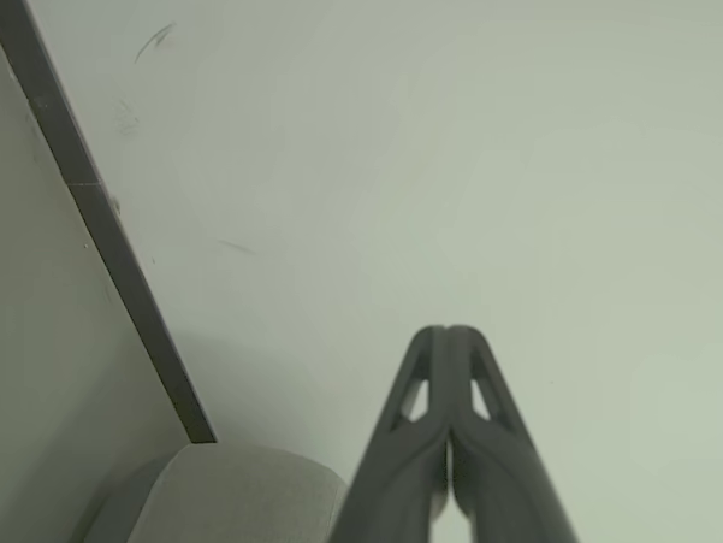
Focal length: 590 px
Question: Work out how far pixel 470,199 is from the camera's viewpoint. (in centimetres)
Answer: Pixel 470,199 sits about 39.0 cm away.

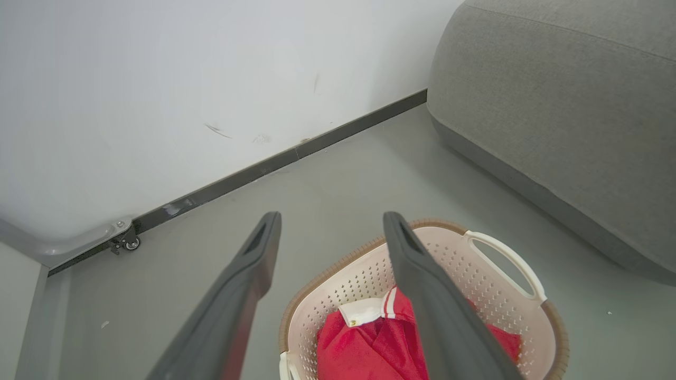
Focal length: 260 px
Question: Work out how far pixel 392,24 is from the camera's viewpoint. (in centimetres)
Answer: Pixel 392,24 sits about 65.8 cm away.

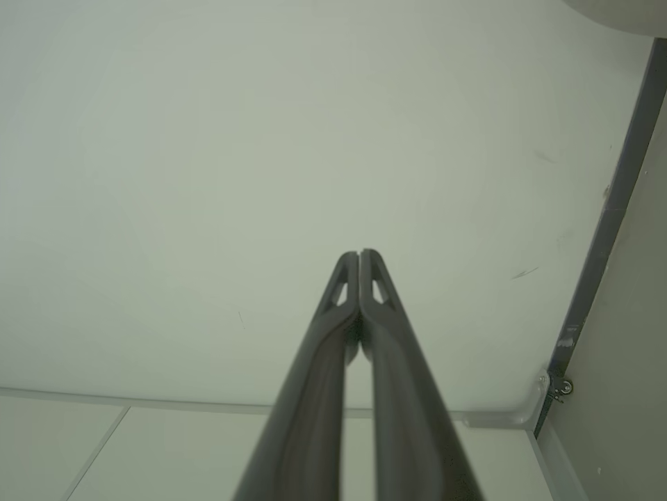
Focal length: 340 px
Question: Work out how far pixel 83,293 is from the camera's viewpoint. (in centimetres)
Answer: Pixel 83,293 sits about 89.8 cm away.

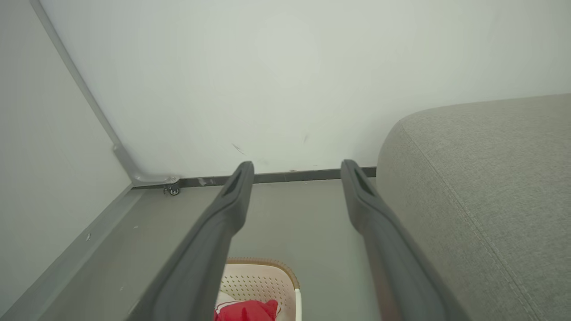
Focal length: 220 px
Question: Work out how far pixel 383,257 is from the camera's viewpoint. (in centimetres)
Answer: Pixel 383,257 sits about 6.8 cm away.

